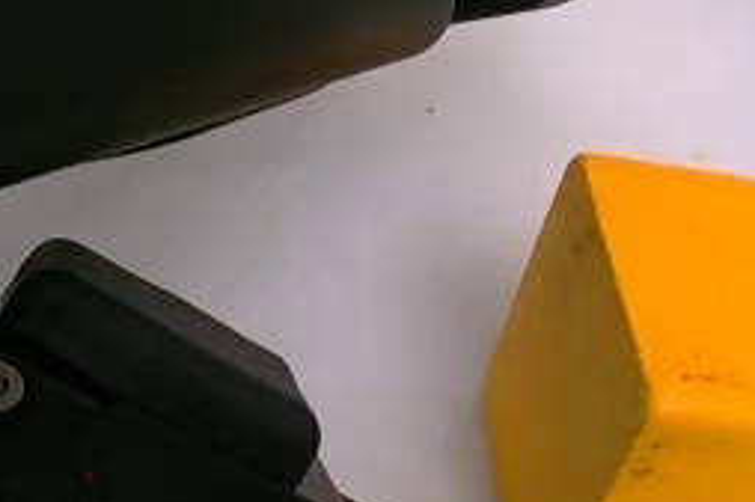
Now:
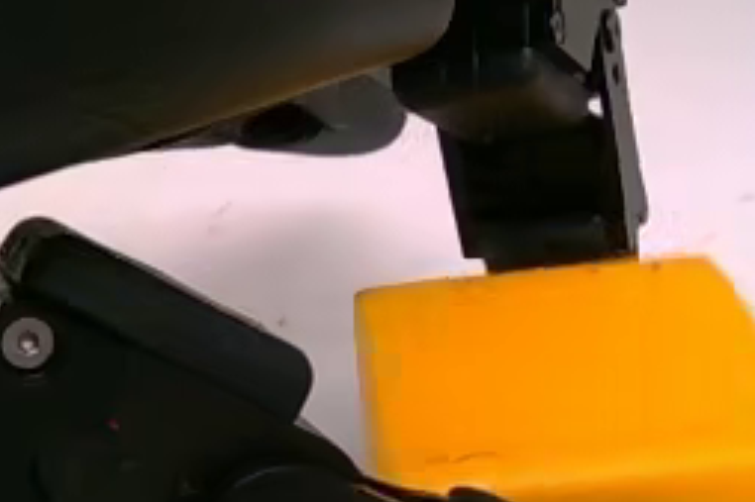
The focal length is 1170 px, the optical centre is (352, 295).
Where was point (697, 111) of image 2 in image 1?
out of view
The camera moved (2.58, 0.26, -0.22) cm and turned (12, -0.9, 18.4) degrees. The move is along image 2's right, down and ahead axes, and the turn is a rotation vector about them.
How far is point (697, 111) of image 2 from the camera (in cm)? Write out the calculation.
Same point in image 1: out of view, so can't triangulate
Depth by eye ~ 26.3 cm
